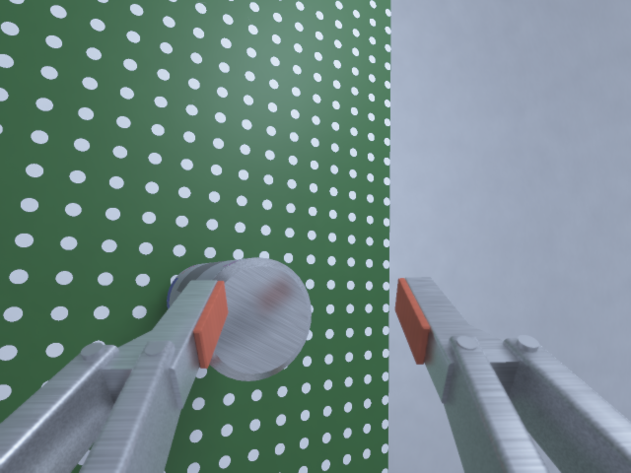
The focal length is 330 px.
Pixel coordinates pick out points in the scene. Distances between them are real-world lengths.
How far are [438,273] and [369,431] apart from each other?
57.29 inches

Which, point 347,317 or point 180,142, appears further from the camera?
point 347,317

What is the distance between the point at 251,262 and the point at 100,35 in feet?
0.743

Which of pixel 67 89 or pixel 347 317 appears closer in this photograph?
pixel 67 89

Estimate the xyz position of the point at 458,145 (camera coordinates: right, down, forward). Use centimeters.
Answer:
(80.6, -51.2, 183.7)

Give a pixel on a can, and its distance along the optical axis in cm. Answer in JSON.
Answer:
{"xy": [254, 315], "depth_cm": 13.9}

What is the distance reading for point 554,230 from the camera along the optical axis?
225.8 cm

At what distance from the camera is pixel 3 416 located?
19.6 cm

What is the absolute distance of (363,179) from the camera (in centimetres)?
34.6

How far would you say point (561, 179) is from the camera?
7.785 ft

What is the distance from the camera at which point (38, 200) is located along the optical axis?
21.3 centimetres

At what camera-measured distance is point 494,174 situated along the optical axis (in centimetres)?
197.6

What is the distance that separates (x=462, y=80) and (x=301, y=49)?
195.5 centimetres

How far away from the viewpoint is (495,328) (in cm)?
184.0

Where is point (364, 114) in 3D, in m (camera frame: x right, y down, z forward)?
(0.053, -0.132, 0.355)

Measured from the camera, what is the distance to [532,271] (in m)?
2.079

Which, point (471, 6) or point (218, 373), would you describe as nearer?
point (218, 373)

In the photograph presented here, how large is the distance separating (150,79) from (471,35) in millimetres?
2332
